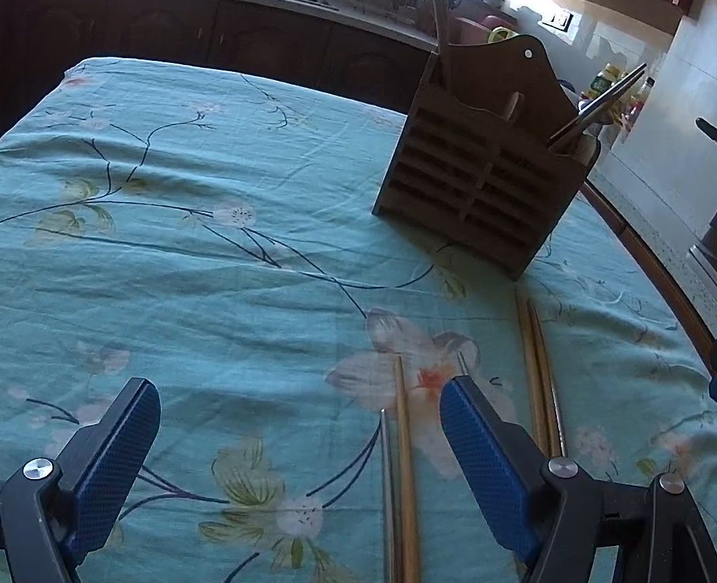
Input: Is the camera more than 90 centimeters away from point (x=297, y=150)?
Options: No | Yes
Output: No
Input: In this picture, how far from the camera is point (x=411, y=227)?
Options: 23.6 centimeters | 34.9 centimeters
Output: 34.9 centimeters
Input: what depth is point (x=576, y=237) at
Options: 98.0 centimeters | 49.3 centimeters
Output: 49.3 centimeters
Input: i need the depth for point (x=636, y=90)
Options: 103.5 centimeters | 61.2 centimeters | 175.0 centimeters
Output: 103.5 centimeters
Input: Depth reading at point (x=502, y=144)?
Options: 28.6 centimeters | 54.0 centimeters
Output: 28.6 centimeters
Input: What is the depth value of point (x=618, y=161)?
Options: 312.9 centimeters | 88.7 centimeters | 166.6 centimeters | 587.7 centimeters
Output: 88.7 centimeters
